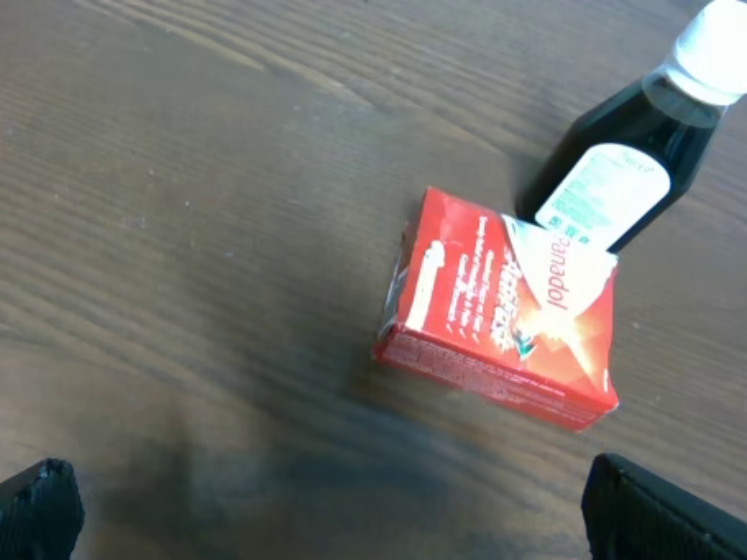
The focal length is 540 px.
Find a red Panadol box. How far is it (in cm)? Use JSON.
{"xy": [499, 309], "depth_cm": 19.7}
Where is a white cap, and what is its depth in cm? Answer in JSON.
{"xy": [733, 43], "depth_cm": 17.4}
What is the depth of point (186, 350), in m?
0.201
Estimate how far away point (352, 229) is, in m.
0.245
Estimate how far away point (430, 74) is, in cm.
31.4
